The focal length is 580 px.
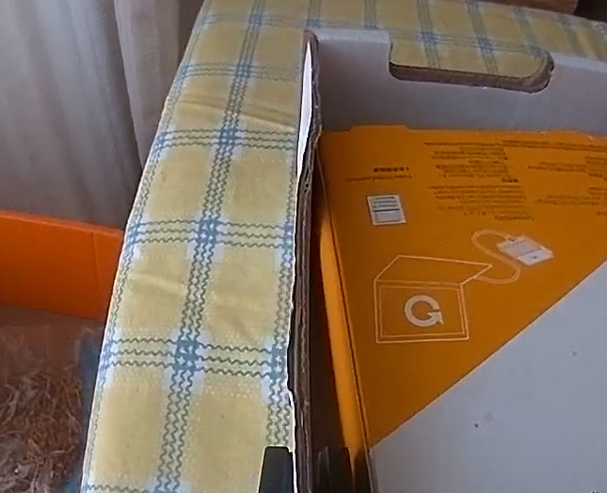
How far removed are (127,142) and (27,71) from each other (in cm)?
11.3

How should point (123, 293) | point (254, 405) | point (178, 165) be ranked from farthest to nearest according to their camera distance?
point (178, 165)
point (123, 293)
point (254, 405)

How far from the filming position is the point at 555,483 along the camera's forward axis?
0.348 ft

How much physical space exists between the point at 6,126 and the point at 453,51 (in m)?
0.280

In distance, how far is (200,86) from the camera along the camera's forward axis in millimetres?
249

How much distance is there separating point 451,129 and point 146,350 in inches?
4.67

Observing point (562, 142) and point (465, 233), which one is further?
point (562, 142)

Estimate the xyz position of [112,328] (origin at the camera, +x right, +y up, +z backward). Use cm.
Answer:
(-6.2, -2.6, -18.1)

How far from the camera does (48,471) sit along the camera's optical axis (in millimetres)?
260

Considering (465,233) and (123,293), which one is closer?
(465,233)

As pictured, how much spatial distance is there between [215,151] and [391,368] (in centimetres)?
13.1

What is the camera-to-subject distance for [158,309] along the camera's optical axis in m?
0.182

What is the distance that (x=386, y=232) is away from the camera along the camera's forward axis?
146 mm

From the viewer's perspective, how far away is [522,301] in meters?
0.134

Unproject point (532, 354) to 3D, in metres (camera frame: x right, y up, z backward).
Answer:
(0.053, -0.024, -0.125)

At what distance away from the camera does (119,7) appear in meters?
0.315

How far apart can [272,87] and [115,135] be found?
0.206m

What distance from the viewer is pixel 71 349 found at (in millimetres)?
315

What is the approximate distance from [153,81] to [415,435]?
30.9cm

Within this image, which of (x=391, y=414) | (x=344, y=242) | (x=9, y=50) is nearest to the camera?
(x=391, y=414)

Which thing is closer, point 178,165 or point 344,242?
point 344,242

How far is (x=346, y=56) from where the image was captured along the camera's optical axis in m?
0.167

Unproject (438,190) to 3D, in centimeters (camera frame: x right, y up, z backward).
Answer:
(3.6, 1.6, -15.5)
